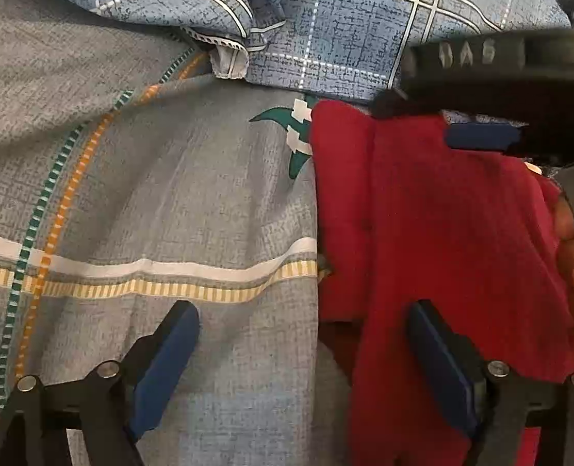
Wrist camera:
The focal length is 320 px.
Q1. What's the distance from my viewpoint to pixel (143, 208)?
A1. 0.144 m

Q2. I'd like the distance from the camera to pixel (241, 76).
A2. 0.196 m

Q3. Estimate the true distance between pixel (526, 60) and pixel (143, 208).
A3. 0.164 m

Q4. Work out which of pixel (417, 358) and pixel (543, 305) is closer to the camera.
A4. pixel (417, 358)

